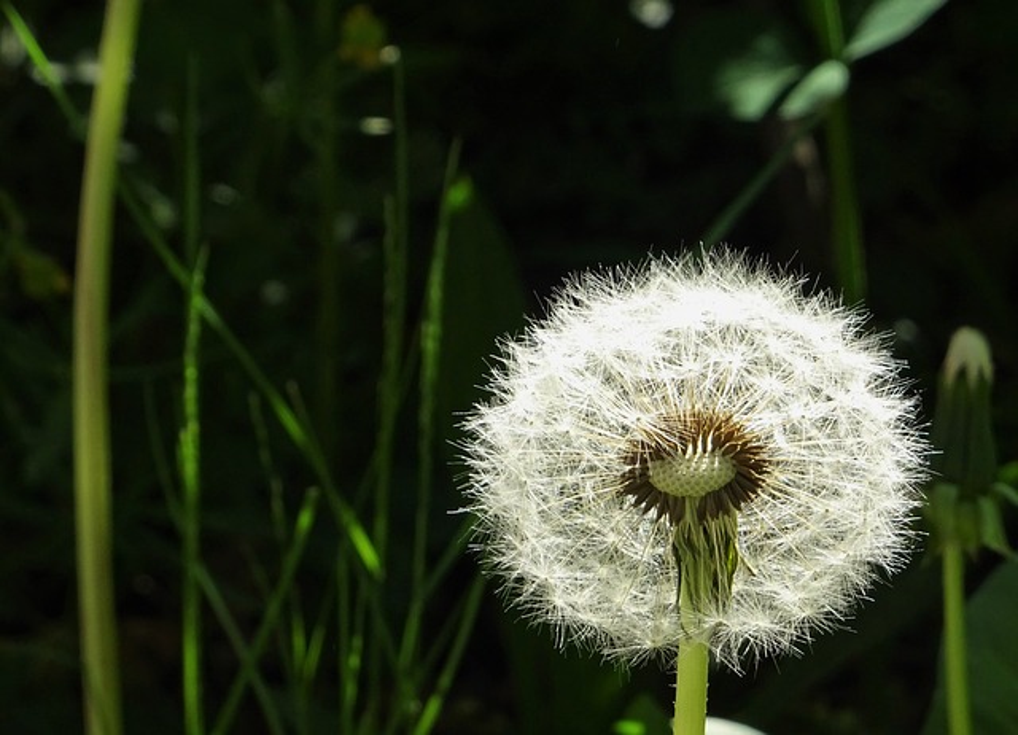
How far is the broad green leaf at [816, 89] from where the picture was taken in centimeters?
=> 34.5 cm
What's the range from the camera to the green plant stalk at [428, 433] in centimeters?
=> 30.5 cm
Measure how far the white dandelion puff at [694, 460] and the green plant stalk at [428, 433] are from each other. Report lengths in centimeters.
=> 6.5 cm
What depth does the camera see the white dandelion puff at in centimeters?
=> 24.6 cm
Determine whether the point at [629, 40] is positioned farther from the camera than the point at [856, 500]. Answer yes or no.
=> yes
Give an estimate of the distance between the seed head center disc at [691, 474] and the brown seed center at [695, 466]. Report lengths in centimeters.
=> 0.1 cm
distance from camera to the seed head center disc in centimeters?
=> 24.5 cm
